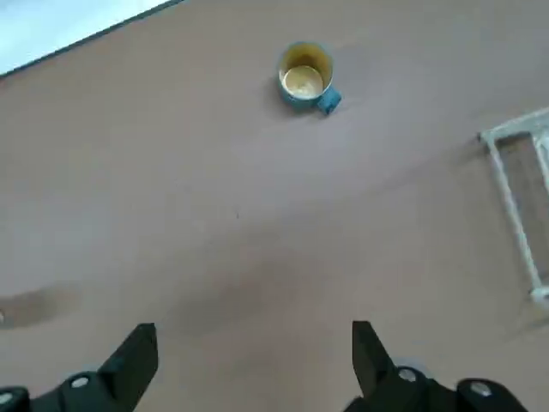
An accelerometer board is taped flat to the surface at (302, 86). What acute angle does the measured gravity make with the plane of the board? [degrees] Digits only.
89
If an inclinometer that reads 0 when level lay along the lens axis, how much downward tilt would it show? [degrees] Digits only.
85
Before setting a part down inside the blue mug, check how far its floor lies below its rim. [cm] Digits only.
8.3
